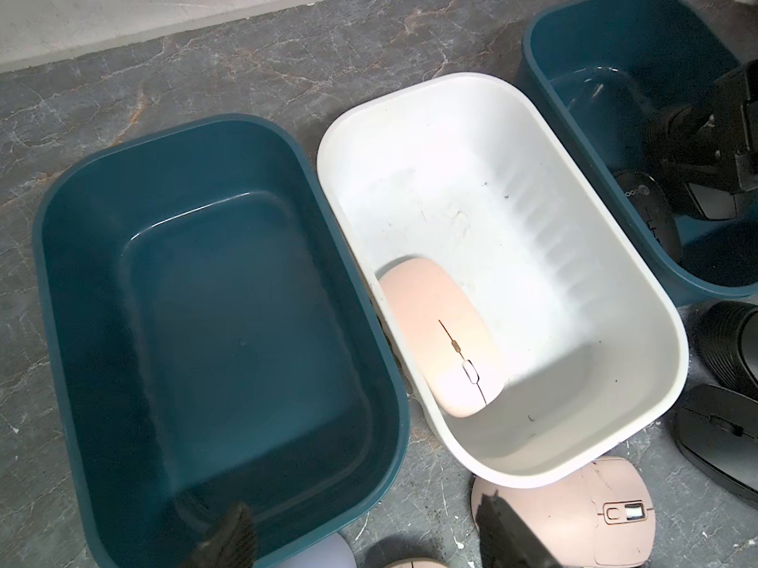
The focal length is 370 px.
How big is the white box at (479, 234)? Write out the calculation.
True size ≈ 24.6 cm
Opposite edges: (399, 90), (601, 453)
Size in pixels = sqrt((601 - 399)^2 + (453 - 90)^2) = 415 px
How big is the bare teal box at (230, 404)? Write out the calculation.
True size ≈ 24.5 cm
Opposite edges: (165, 131), (269, 566)
Size in pixels = sqrt((269 - 165)^2 + (566 - 131)^2) = 447 px
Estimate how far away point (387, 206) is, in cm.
30.1
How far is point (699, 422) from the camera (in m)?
0.25
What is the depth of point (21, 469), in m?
0.24
